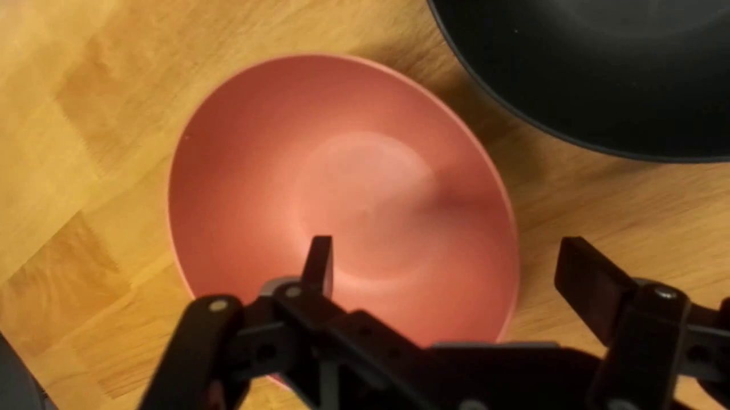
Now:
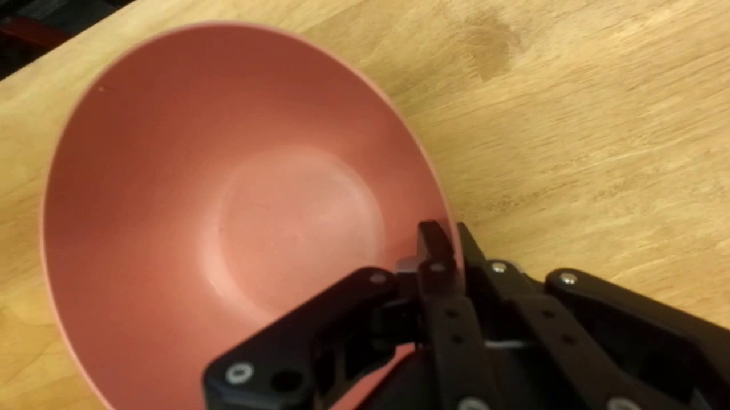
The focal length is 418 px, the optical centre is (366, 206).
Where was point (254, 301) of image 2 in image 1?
out of view
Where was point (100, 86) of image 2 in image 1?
moved
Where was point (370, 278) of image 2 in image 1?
on the gripper
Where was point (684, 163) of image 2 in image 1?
out of view
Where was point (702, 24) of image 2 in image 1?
out of view
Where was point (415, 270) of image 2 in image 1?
on the gripper
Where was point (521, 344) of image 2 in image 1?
on the gripper
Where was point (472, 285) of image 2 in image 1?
on the gripper
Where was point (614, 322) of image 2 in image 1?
on the gripper
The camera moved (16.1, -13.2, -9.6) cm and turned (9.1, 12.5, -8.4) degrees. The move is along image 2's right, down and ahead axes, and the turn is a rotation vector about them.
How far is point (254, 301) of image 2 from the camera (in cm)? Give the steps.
In image 1: out of view, so can't triangulate
Estimated depth ≈ 23.6 cm
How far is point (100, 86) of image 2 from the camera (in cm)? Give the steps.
In image 1: it moved, so can't triangulate
Estimated depth ≈ 16.8 cm
